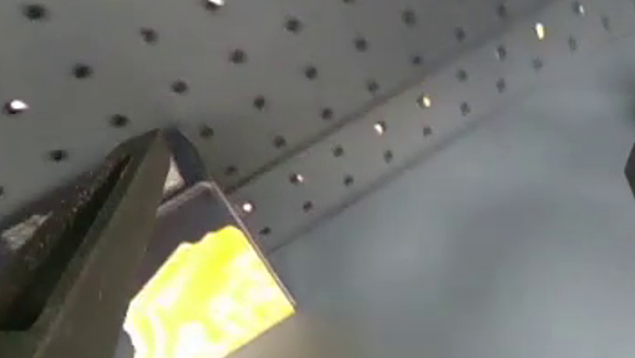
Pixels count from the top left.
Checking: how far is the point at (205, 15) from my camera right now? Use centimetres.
20.7
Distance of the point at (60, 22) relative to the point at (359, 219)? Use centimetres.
16.9
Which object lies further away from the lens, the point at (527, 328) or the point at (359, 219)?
point at (359, 219)
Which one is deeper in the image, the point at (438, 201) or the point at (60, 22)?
point at (438, 201)
